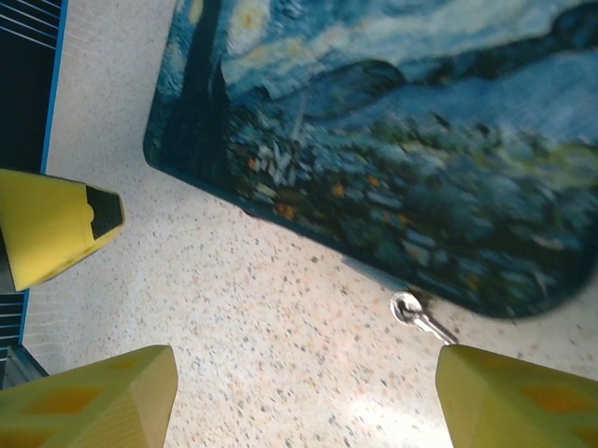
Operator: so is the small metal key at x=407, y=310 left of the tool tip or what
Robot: No
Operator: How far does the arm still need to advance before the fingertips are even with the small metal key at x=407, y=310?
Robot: Around 5.5cm
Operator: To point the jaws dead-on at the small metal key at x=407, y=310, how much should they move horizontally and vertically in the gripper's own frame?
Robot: Right 4.4cm, down 2.7cm
